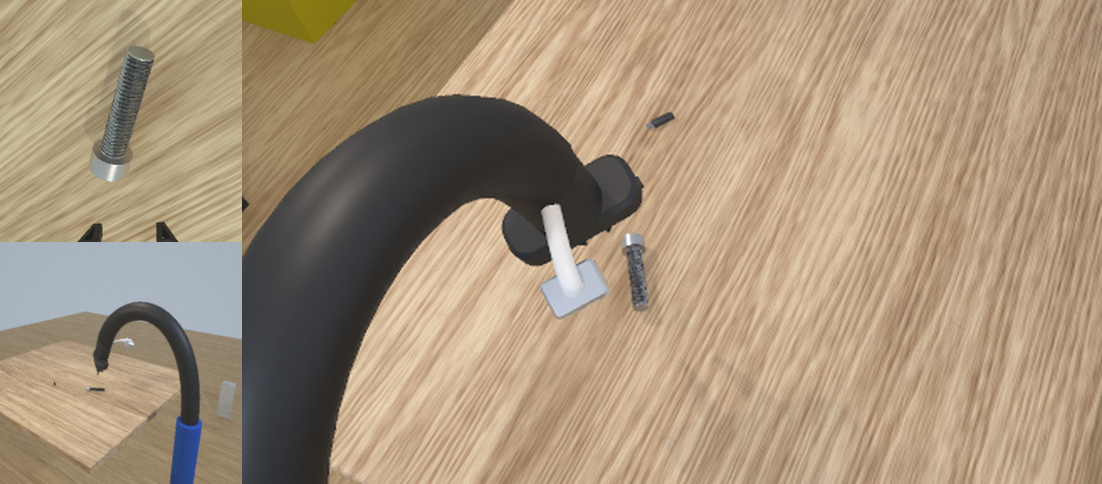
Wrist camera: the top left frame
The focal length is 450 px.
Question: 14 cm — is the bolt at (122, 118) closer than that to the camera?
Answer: No

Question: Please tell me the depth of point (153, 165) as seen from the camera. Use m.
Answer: 0.283 m.

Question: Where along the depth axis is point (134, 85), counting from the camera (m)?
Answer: 0.238 m, roughly.

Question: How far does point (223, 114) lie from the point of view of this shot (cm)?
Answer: Point (223, 114) sits about 25.1 cm away.

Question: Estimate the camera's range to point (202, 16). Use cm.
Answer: The camera is 22.8 cm from point (202, 16).

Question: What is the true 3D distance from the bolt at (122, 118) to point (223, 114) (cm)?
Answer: roughly 5.8 cm

